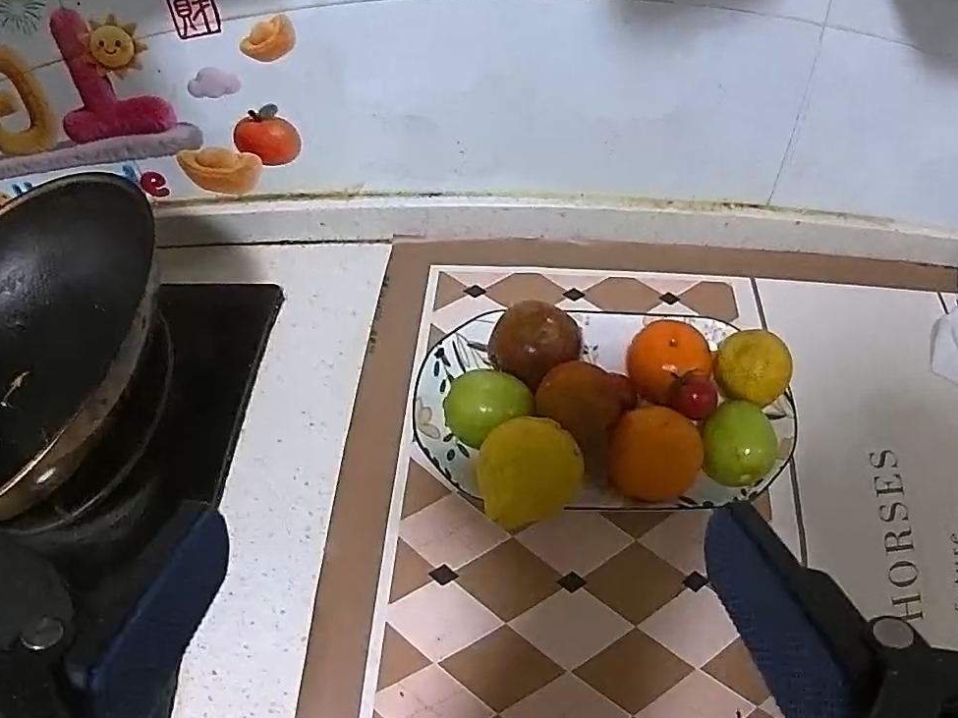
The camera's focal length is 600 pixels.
Q1. How wide is the yellow fruit, so I know how far to open the claw, in m? Digits only.
A1. 0.063

Q2. Camera-to-yellow fruit range, in m? Digits only.
A2. 0.330

Q3. Which is closer: the worktop, the checkered mat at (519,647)?
A3. checkered mat

